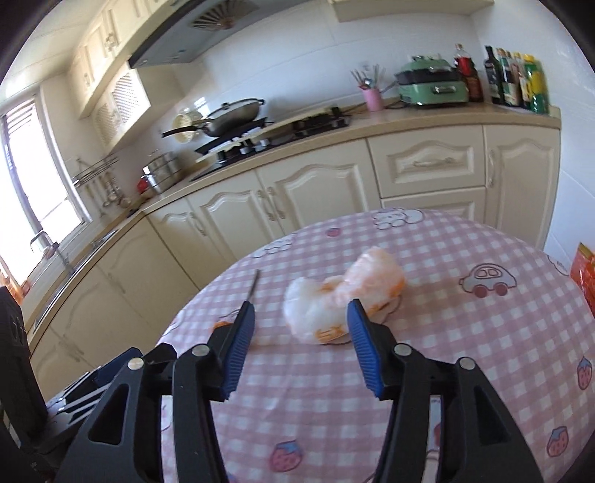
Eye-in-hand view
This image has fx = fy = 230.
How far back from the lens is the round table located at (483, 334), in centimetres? 14.3
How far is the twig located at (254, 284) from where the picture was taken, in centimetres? 32.1
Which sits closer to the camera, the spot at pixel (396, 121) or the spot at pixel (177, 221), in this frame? spot at pixel (396, 121)
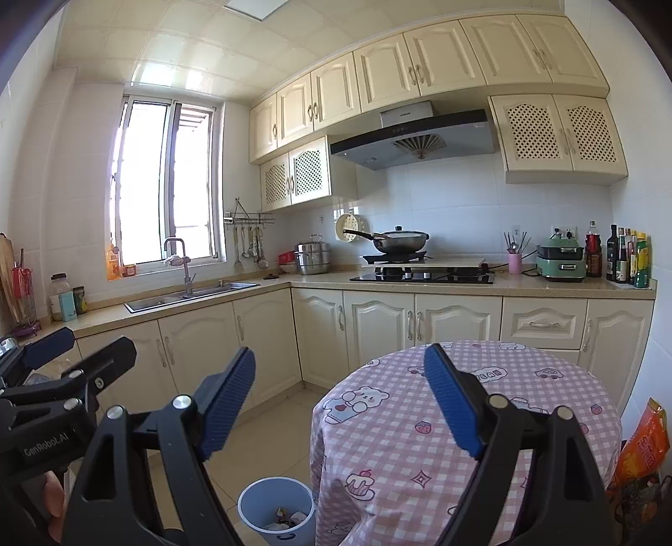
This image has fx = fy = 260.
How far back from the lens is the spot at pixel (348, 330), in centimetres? 141.6
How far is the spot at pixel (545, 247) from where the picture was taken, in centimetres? 90.4
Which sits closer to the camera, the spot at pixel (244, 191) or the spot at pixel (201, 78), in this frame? spot at pixel (201, 78)
